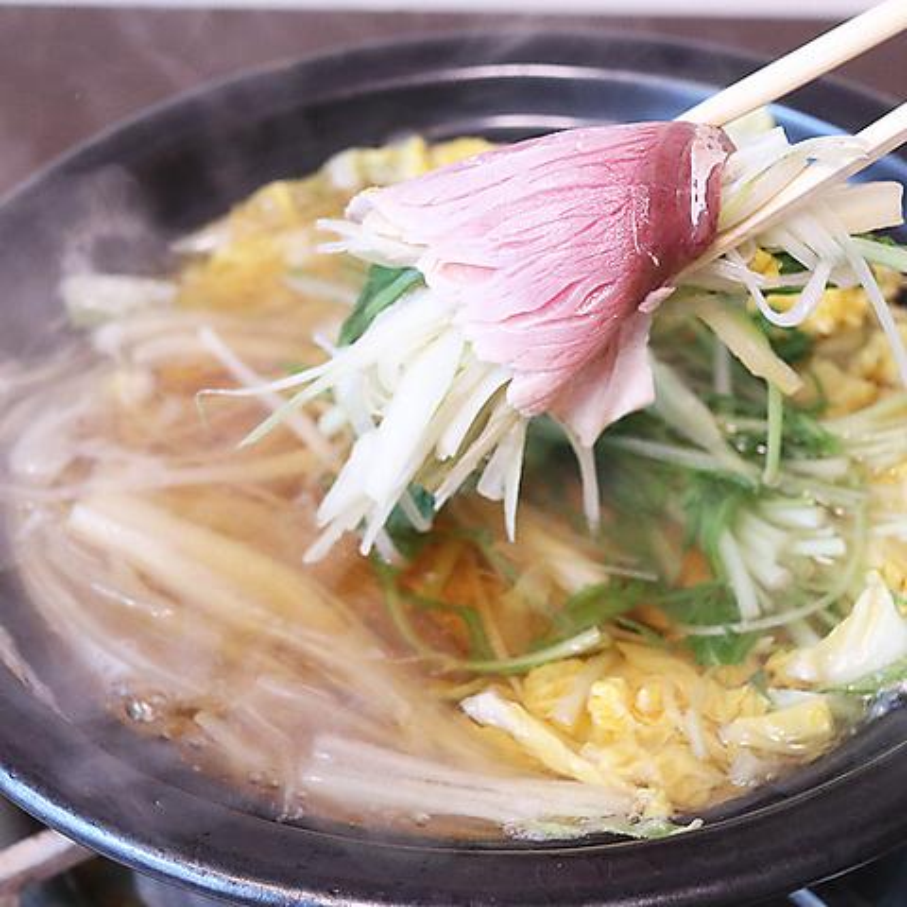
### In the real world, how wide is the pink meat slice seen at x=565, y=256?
About 58 millimeters.

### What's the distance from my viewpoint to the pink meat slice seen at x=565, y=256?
About 386 millimeters.

